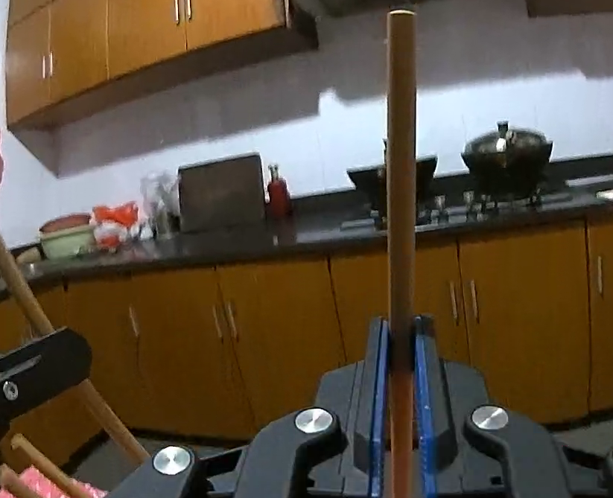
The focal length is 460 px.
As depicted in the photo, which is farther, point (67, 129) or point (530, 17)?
point (67, 129)

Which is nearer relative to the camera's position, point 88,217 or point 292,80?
point 292,80

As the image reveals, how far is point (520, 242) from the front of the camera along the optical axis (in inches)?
45.55

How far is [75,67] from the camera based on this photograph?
5.731 feet

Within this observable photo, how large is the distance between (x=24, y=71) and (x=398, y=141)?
243.3 centimetres

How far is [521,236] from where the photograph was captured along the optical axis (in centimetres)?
115.3

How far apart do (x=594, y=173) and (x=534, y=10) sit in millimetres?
688

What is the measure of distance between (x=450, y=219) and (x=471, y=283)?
18.8cm

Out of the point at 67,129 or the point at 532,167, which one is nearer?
the point at 532,167

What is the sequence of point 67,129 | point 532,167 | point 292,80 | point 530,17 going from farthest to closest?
point 67,129 → point 292,80 → point 530,17 → point 532,167

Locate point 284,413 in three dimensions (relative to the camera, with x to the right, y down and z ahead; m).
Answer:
(-0.092, 0.556, 1.495)

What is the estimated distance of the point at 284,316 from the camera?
4.614ft

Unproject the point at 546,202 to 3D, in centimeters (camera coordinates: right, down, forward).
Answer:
(68.1, -12.8, 118.3)

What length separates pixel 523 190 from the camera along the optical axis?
1.36 m

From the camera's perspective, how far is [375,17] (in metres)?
1.68

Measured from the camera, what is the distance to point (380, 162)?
1.79 meters

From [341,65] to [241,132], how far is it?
1.686 feet

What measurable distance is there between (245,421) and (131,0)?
168.2 centimetres

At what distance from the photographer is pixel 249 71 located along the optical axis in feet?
6.19

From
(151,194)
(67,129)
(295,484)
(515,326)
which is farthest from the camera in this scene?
(67,129)

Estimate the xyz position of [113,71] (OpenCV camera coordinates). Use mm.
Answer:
(-829, -699, 1684)

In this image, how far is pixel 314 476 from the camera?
0.07 metres

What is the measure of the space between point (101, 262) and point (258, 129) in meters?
0.85
